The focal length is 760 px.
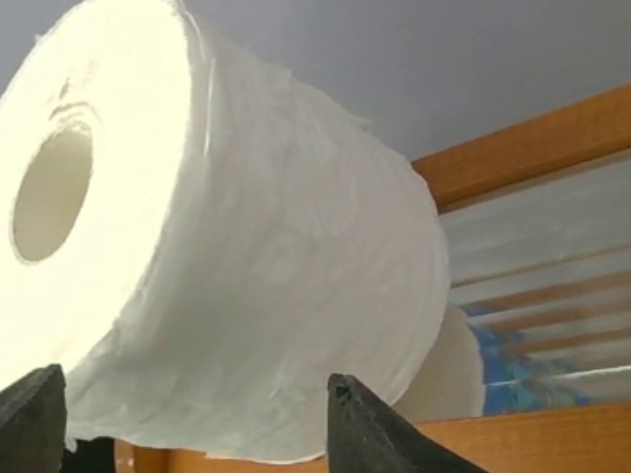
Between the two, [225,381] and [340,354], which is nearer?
[225,381]

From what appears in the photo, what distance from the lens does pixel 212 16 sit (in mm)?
301

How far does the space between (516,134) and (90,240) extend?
0.13m

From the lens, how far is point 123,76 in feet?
0.58

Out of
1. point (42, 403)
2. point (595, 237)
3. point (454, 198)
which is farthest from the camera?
point (595, 237)

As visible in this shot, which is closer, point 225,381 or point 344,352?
point 225,381

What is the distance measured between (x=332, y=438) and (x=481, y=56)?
0.765 ft

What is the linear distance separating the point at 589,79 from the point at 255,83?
218 mm

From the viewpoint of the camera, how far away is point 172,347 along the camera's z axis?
15.9 cm

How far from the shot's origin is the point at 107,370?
0.507 ft

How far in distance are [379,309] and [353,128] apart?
0.160ft

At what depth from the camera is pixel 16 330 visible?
175 millimetres

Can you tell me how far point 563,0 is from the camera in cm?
30.7

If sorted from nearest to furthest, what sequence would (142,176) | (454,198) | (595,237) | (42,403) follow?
(42,403) → (142,176) → (454,198) → (595,237)

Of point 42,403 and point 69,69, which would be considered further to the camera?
point 69,69

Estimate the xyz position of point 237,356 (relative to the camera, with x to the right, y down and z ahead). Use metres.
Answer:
(-0.018, 0.028, 0.172)

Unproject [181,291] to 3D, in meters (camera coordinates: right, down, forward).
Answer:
(-0.028, 0.011, 0.154)

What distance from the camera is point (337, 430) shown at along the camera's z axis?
0.13 metres

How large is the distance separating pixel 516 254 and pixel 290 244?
146 millimetres

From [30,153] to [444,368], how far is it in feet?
0.45

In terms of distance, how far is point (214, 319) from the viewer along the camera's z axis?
163 mm

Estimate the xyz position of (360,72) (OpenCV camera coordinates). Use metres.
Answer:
(0.018, -0.070, 0.337)

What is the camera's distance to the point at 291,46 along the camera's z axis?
1.049ft
